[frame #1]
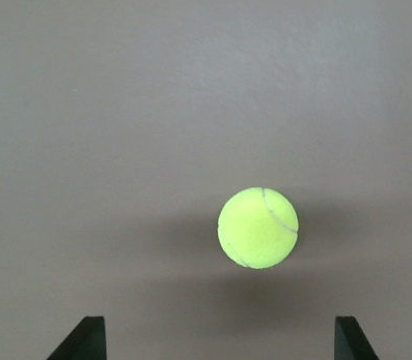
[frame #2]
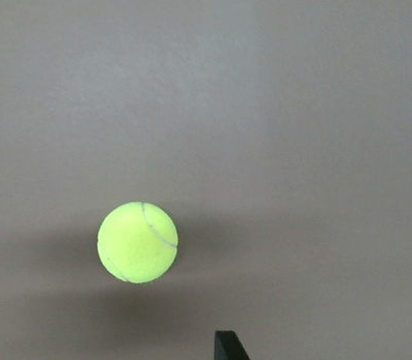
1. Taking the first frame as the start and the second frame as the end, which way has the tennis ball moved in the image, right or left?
left
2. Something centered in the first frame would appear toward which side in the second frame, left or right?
left
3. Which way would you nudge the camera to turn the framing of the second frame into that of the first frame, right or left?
left
